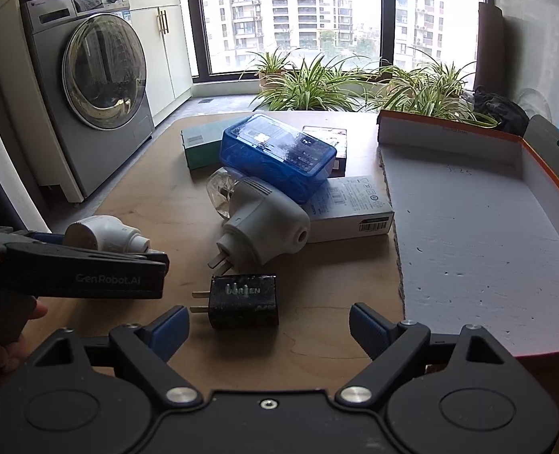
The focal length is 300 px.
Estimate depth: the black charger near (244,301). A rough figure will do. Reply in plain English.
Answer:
In this image, the depth of the black charger near (244,301) is roughly 6 inches.
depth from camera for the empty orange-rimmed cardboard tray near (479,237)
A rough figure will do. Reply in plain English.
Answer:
From the lens, the empty orange-rimmed cardboard tray near (479,237) is about 9 inches away.
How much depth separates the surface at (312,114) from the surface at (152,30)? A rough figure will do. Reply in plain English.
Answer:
The depth of the surface at (152,30) minus the depth of the surface at (312,114) comes out to 29 inches.
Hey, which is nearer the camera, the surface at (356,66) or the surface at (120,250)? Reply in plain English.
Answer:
The surface at (356,66) and the surface at (120,250) differ in depth, and the closer of them is the surface at (120,250).
